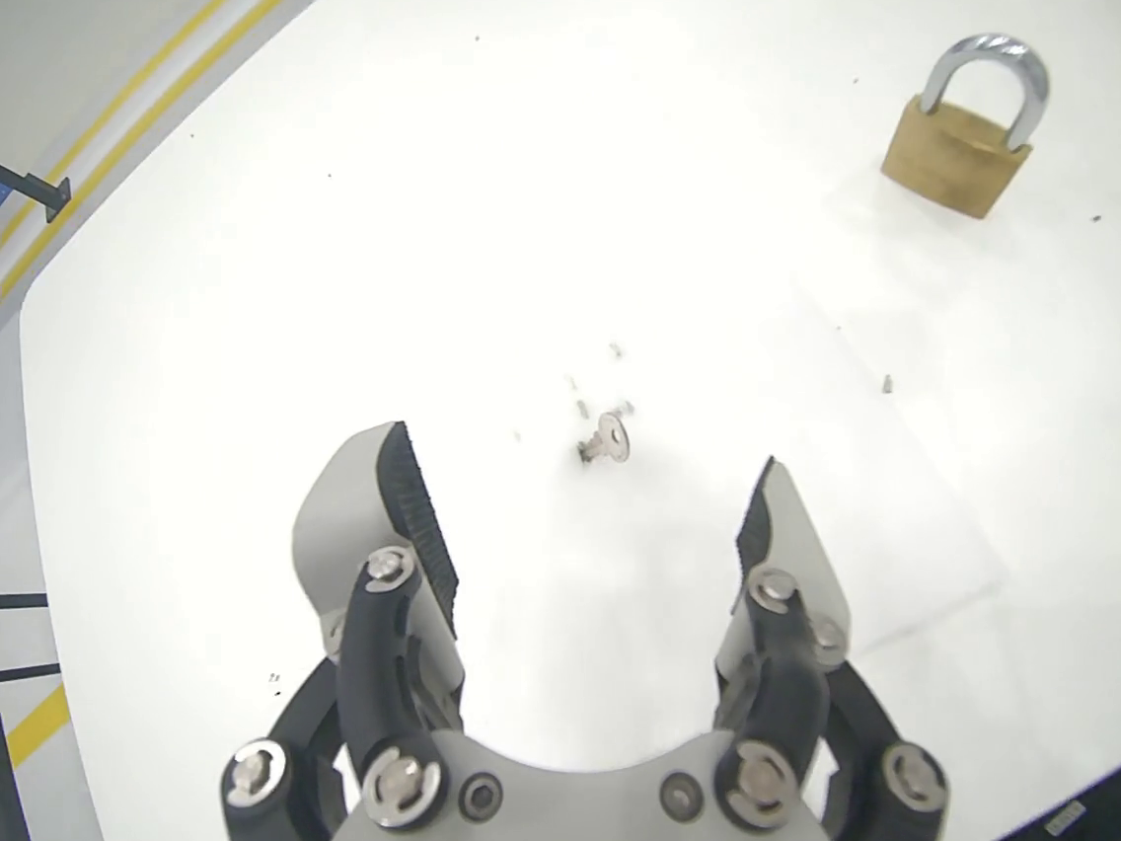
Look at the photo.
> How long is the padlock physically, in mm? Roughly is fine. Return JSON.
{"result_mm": 57}
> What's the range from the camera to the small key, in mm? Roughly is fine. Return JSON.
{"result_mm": 187}
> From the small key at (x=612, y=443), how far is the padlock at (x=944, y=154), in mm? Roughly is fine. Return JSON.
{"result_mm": 157}
